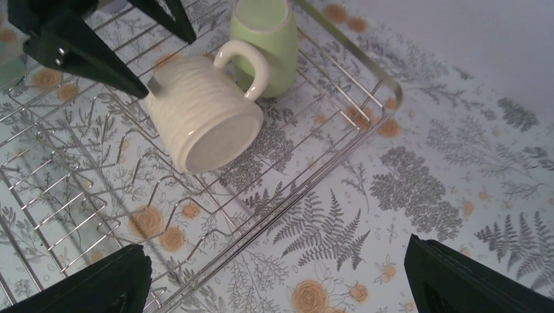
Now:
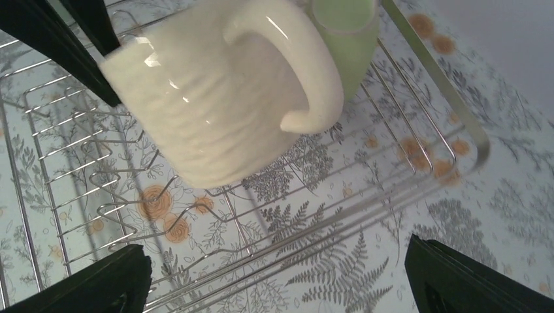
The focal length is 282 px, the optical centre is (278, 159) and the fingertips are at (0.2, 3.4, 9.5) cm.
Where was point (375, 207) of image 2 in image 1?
[338, 169]
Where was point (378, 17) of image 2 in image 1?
[295, 12]
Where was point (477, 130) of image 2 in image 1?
[392, 82]
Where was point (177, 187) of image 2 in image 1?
[162, 202]
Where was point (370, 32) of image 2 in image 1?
[290, 27]
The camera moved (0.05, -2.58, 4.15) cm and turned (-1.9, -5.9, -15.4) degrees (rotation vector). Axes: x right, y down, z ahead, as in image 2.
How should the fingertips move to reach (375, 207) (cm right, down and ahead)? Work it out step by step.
Same point in image 1: (338, 169)
Lens distortion: small
Without the rotation = (338, 169) rotated by (1.9, 5.9, 15.4) degrees = (365, 180)
Parallax in y = 180 − 207 = -27 px
Pixels from centre = 180 − 159 = 21 px
Depth = (focal length × move down − pixels from centre × move ahead) ÷ parallax = (282 × (-2.58) − 21 × 4.15) ÷ (-27) = (-727.56 − 87.15) ÷ (-27) = -814.71 ÷ (-27) = 30.2 cm
Right of the camera ≈ 10.5 cm
Down from the camera ≈ 5.3 cm
Offset = (right, down, depth) − fingertips = (10.5, 5.3, 30.2) − (0.2, 3.4, 9.5) = (10.3, 1.9, 20.7) cm
Would closing now pinch that exact spot? no
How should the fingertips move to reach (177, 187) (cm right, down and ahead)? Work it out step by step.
Same point in image 1: (162, 202)
Lens distortion: small
Without the rotation = (162, 202) rotated by (1.9, 5.9, 15.4) degrees = (189, 164)
Parallax in y = 164 − 187 = -23 px
Pixels from centre = 164 − 159 = 5 px
Depth = (focal length × move down − pixels from centre × move ahead) ÷ parallax = (282 × (-2.58) − 5 × 4.15) ÷ (-23) = (-727.56 − 20.75) ÷ (-23) = -748.31 ÷ (-23) = 32.5 cm
Right of the camera = (x − centre x) × depth ÷ focal length = (177 − 278) × 32.5 ÷ 282 = -11.6 cm
Down from the camera = (y − centre y) × depth ÷ focal length = (187 − 159) × 32.5 ÷ 282 = 3.2 cm
Offset = (right, down, depth) − fingertips = (-11.6, 3.2, 32.5) − (0.2, 3.4, 9.5) = (-11.8, -0.2, 23.0) cm
Would closing now pinch that exact spot? no
